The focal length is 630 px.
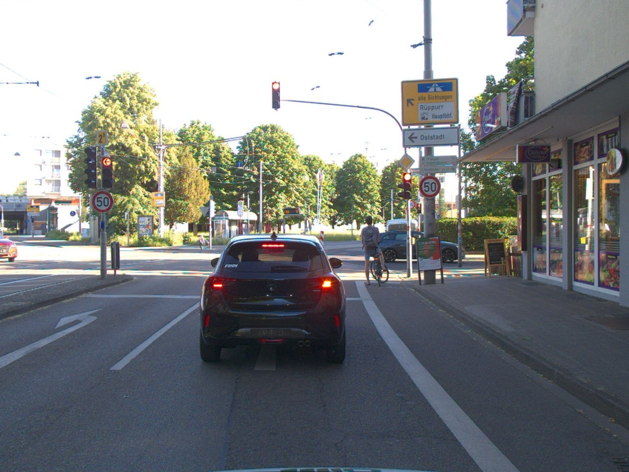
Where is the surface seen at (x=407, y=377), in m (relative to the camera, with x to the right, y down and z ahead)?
(0.98, 1.42, 6.74)

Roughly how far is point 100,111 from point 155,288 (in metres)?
44.7

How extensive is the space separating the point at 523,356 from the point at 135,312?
6.92 m

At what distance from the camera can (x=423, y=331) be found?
9748 mm

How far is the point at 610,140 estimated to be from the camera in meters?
12.0

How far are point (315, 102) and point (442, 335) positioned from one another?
42.2 feet

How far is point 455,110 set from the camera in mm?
17504

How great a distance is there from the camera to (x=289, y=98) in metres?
22.8

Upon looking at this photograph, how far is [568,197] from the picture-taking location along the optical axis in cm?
1395

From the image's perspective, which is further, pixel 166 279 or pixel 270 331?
pixel 166 279

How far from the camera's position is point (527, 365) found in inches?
293

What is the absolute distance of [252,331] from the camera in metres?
6.75

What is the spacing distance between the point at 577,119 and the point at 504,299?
3471mm

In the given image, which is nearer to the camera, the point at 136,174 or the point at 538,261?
the point at 538,261

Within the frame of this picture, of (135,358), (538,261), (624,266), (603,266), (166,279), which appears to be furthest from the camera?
(166,279)

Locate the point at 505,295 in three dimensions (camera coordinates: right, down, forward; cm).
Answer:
(389, 117, 1309)

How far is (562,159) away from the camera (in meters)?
14.5

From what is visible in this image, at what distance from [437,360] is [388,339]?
4.79 feet

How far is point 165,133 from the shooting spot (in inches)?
2374

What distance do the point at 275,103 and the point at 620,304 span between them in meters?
12.7

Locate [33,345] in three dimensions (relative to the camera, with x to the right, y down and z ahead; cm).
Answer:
(-359, 134, 803)

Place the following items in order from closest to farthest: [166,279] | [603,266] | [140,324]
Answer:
[140,324]
[603,266]
[166,279]

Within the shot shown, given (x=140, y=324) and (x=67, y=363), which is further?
(x=140, y=324)
